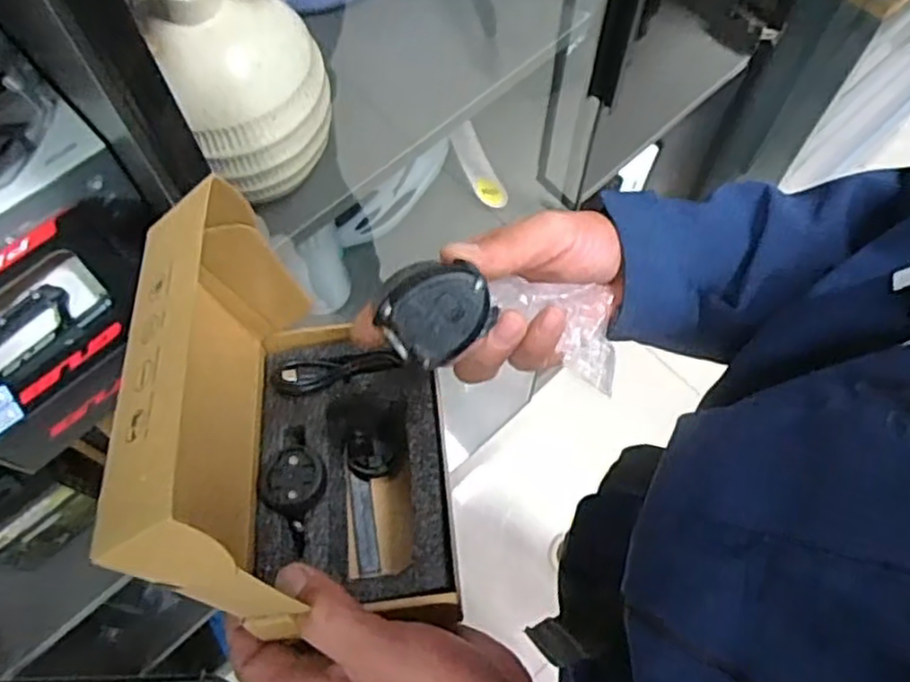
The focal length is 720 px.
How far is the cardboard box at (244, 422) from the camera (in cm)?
34.4
